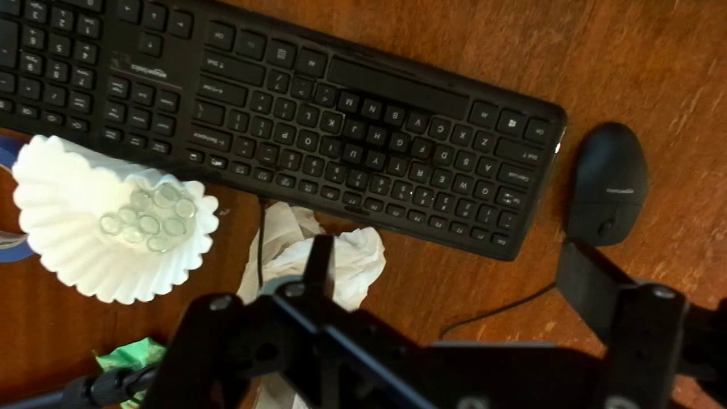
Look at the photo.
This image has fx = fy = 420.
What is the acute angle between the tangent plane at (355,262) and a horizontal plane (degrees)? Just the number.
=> 3
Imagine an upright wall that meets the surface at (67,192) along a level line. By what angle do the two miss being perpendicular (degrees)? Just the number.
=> 40
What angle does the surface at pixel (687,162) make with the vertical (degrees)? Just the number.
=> 90
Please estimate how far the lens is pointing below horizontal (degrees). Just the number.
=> 71
